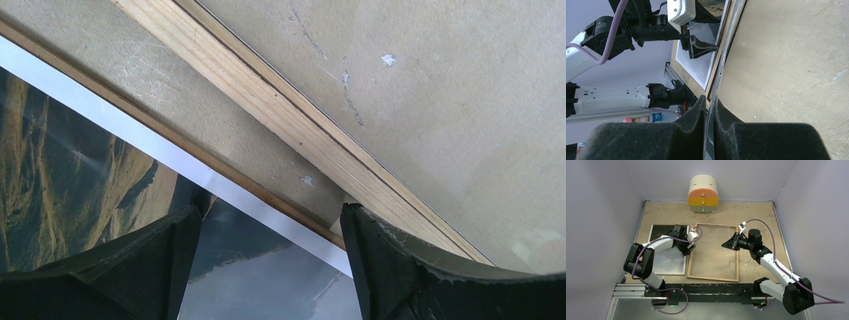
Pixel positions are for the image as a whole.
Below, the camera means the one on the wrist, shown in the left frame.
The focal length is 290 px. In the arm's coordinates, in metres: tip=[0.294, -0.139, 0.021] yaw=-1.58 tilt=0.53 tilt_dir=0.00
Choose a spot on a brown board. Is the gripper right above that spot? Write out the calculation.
Brown board: at (220, 163)
Where the gripper would land: (272, 206)
Error right in the image ≈ -0.026 m
Error up in the image ≈ 0.024 m
Image right, in the arm's axes = (cos(yaw), sin(yaw)) = (cos(-1.58), sin(-1.58)) = (-0.009, -1.000)
Image up, in the arm's axes = (-sin(yaw), cos(yaw)) = (1.000, -0.009)
Move = error right × image right + error up × image up = -0.026 × (-0.009, -1.000) + 0.024 × (1.000, -0.009) = (0.024, 0.026) m
Goal = tip + move = (0.294, -0.139) + (0.024, 0.026) = (0.318, -0.113) m
Distance to move = √(0.024² + 0.026²) = 0.035 m
Lined up (within 0.02 m)? 0.035 ≥ 0.02, so no
